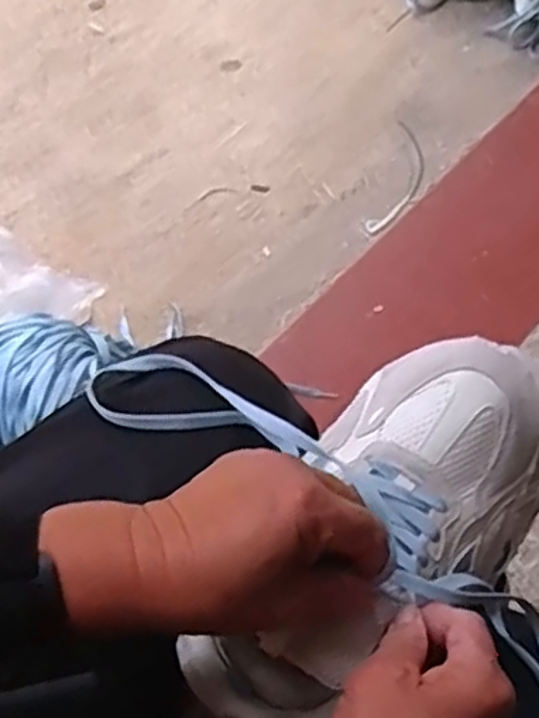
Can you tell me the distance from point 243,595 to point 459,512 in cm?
14.5

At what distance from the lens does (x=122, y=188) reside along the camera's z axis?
1135 millimetres

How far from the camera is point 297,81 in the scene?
120.3 cm

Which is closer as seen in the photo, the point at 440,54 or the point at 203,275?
the point at 203,275

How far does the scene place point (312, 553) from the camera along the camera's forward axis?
1.075ft

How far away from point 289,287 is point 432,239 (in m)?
0.180

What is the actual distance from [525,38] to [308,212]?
0.396 metres

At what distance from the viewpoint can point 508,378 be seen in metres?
0.429

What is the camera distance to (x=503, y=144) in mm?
1119

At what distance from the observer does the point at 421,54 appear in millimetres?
1229

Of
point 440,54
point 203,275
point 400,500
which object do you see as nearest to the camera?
point 400,500

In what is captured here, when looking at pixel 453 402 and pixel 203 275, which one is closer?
pixel 453 402

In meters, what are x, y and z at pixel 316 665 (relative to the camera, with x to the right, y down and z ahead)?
(0.023, 0.147, 0.375)

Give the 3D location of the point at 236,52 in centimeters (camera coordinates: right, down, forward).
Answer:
(-4.3, -40.2, 124.7)

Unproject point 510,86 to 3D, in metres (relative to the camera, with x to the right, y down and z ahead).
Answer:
(0.321, -0.346, 1.187)

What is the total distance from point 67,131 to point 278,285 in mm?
374

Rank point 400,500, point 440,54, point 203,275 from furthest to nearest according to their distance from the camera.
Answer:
point 440,54
point 203,275
point 400,500

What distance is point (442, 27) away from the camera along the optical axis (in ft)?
4.127

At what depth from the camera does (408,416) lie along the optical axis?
43.4cm

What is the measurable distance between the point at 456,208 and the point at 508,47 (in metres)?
0.297

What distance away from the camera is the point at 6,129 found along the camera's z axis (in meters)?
1.192

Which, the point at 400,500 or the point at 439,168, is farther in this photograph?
the point at 439,168

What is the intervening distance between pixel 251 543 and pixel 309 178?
850 mm
